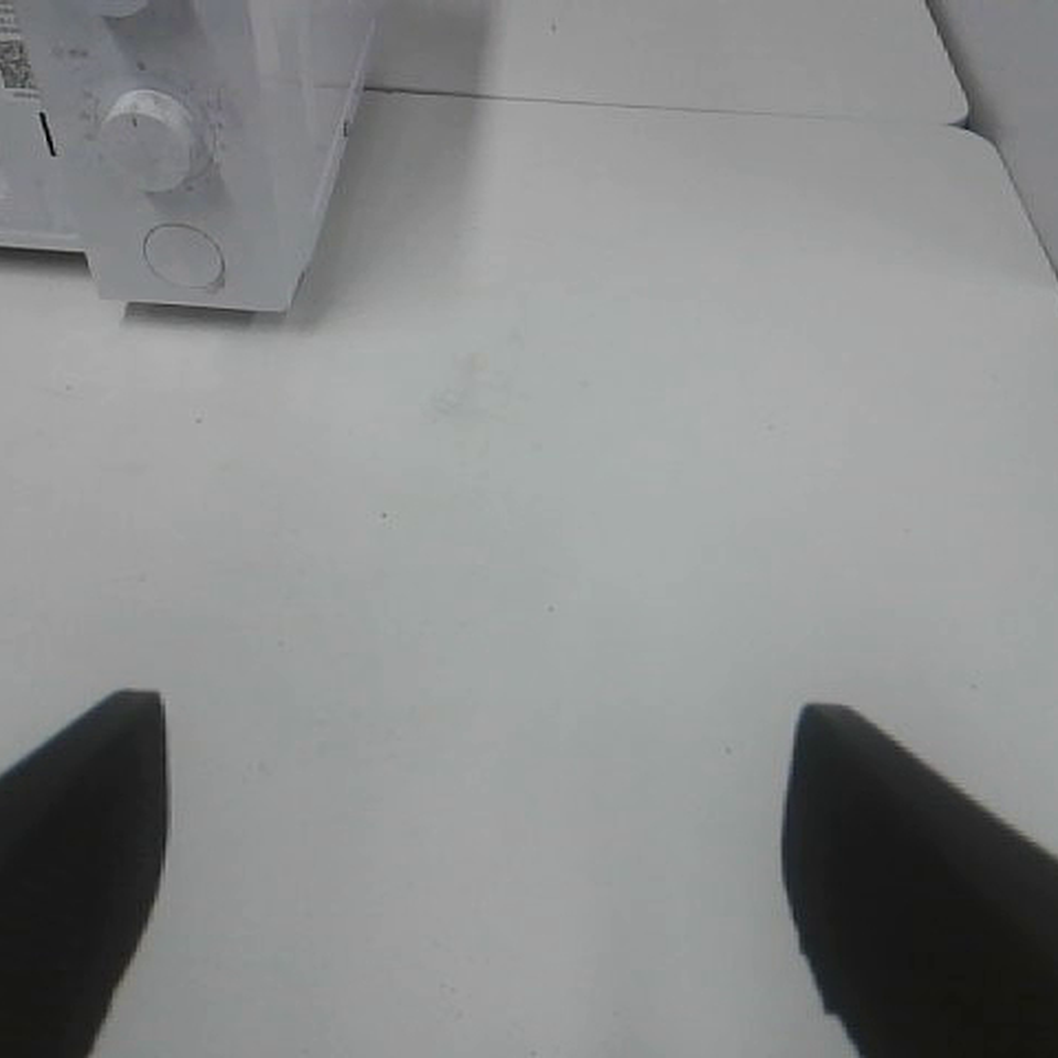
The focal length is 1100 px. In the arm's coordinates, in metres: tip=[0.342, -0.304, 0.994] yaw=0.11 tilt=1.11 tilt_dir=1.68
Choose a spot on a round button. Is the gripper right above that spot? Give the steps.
Round button: pixel (148, 137)
Where the gripper would land: below the image
Error right in the image ~ -0.126 m
Error up in the image ~ 0.341 m
Image right, in the arm's axes = (cos(yaw), sin(yaw)) = (cos(0.11), sin(0.11)) = (0.994, 0.110)
Image up, in the arm's axes = (-sin(yaw), cos(yaw)) = (-0.110, 0.994)
Move = error right * image right + error up * image up = -0.126 * (0.994, 0.110) + 0.341 * (-0.110, 0.994) = (-0.163, 0.325) m
Goal = tip + move = (0.342, -0.304) + (-0.163, 0.325) = (0.179, 0.021) m
Distance to move = sqrt((-0.163)**2 + 0.325**2) = 0.364 m
Lined up (within 0.02 m)? 0.364 >= 0.02, so no
